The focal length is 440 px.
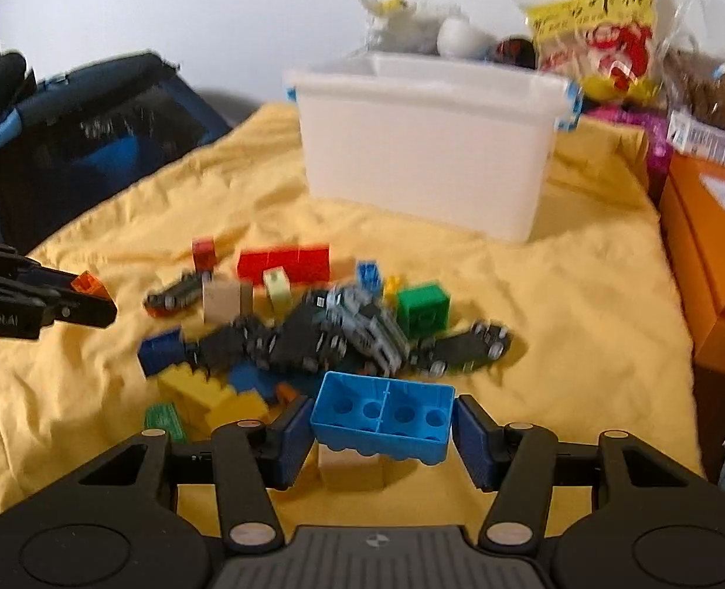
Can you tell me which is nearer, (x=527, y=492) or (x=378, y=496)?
(x=527, y=492)

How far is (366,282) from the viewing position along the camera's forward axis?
12.05 inches

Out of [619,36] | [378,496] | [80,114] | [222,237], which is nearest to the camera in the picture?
[378,496]

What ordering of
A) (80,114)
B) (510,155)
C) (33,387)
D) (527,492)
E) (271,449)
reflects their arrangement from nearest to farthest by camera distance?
(527,492), (271,449), (33,387), (510,155), (80,114)

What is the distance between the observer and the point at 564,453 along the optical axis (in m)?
0.082

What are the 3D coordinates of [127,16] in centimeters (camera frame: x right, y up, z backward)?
(-73.6, 85.7, -100.2)

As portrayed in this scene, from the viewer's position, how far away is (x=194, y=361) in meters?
0.262

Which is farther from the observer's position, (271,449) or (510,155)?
(510,155)

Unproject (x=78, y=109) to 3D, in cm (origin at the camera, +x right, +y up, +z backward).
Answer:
(-45.2, 29.3, -54.1)

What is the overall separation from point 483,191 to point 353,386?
0.913 ft

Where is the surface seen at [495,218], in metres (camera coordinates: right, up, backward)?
(0.117, 0.068, -0.372)

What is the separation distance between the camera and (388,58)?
479 millimetres

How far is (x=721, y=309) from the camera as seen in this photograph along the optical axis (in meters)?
0.235

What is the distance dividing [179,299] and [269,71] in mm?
883

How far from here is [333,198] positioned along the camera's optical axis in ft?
1.472

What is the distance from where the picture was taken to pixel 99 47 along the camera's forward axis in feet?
3.645

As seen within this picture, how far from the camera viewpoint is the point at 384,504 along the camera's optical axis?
194 millimetres

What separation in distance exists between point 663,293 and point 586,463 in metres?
0.306

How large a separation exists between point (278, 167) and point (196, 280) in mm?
244

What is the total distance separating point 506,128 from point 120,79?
2.202 ft

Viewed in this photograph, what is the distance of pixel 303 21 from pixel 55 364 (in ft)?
2.996

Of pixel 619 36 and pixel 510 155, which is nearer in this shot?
pixel 510 155

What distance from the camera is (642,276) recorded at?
0.326 meters
